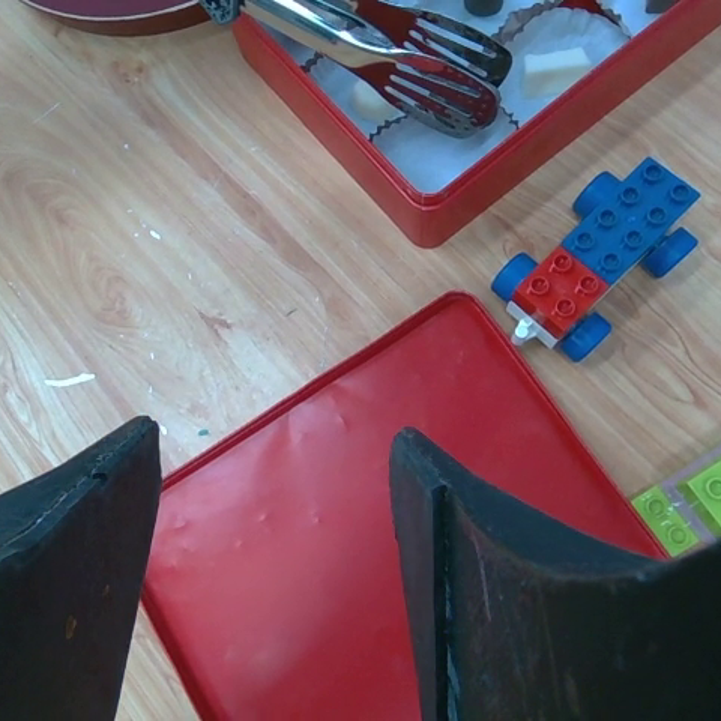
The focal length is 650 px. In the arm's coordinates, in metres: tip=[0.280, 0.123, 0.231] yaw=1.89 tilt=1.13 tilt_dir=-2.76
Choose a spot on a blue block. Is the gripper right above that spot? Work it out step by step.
Blue block: pixel (621, 232)
Where the gripper would land: (349, 482)
Gap right in the image ≈ 0.140 m
Gap up in the image ≈ 0.115 m
Image right, in the arm's axes = (cos(yaw), sin(yaw)) = (cos(1.89), sin(1.89)) = (-0.314, 0.949)
Image up, in the arm's axes = (-sin(yaw), cos(yaw)) = (-0.949, -0.314)
Move = gap right * image right + gap up * image up = 0.140 * (-0.314, 0.949) + 0.115 * (-0.949, -0.314) = (-0.153, 0.097) m
New position = tip + move = (0.280, 0.123) + (-0.153, 0.097) = (0.127, 0.220) m
Length of the move = sqrt((-0.153)^2 + 0.097^2) = 0.181 m
Lined up (within 0.02 m)? 0.181 >= 0.02, so no
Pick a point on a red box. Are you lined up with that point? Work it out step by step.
Red box: pixel (430, 217)
Where the gripper would land: (349, 482)
Gap right in the image ≈ 0.049 m
Gap up in the image ≈ 0.132 m
Image right, in the arm's axes = (cos(yaw), sin(yaw)) = (cos(1.89), sin(1.89)) = (-0.314, 0.949)
Image up, in the arm's axes = (-sin(yaw), cos(yaw)) = (-0.949, -0.314)
Move = gap right * image right + gap up * image up = 0.049 * (-0.314, 0.949) + 0.132 * (-0.949, -0.314) = (-0.141, 0.005) m
New position = tip + move = (0.280, 0.123) + (-0.141, 0.005) = (0.139, 0.128) m
Length of the move = sqrt((-0.141)^2 + 0.005^2) = 0.141 m
Lined up (within 0.02 m)? 0.141 >= 0.02, so no
